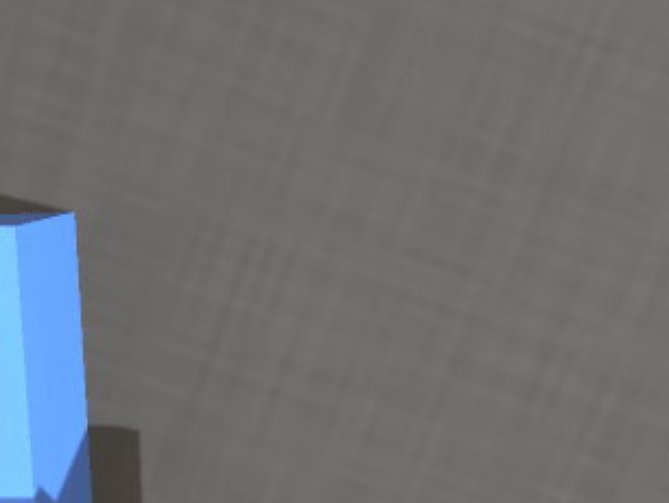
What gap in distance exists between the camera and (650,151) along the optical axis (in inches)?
5.41

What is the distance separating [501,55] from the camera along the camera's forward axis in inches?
5.30

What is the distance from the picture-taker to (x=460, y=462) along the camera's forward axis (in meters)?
0.140

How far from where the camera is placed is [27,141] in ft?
0.430

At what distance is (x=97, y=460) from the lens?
136 mm

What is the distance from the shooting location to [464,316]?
5.42 inches

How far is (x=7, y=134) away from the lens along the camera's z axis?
0.429ft

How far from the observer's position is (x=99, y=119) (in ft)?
0.431

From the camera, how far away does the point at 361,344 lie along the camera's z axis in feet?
0.450
